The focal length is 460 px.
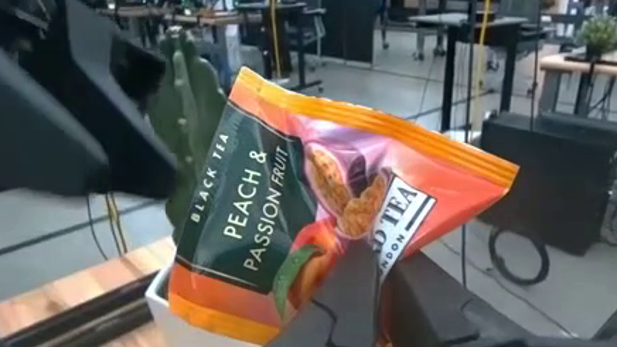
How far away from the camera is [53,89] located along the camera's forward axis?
0.143 m

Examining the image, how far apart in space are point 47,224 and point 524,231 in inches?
100.97

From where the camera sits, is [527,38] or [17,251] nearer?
[17,251]

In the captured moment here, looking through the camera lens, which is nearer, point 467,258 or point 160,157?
point 160,157

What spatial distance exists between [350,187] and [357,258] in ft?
0.061

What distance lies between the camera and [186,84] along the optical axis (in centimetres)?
35.4

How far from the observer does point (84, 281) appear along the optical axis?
2.254ft

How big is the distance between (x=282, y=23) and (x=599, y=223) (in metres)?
3.998

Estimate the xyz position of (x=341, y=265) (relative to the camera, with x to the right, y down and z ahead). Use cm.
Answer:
(0.7, 1.8, 9.0)

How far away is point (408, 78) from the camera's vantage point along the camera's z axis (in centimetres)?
541.9

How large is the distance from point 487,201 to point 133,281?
2.129ft

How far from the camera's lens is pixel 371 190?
10.3 centimetres

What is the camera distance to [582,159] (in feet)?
6.505

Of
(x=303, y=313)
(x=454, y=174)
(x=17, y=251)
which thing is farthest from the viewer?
(x=17, y=251)

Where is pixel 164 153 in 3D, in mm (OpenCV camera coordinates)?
(-39, -5, 128)

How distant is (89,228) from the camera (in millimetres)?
2554

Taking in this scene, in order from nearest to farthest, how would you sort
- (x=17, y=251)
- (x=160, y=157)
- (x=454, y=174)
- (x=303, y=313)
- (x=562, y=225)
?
1. (x=303, y=313)
2. (x=454, y=174)
3. (x=160, y=157)
4. (x=562, y=225)
5. (x=17, y=251)

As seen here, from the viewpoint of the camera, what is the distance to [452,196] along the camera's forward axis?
0.097 metres

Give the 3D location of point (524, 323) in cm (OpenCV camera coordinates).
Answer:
(83.1, 57.6, 170.2)

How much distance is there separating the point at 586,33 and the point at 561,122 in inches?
17.84

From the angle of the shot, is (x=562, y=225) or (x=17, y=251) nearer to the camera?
(x=562, y=225)

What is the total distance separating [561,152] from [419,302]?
7.447ft

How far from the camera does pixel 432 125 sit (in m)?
3.922
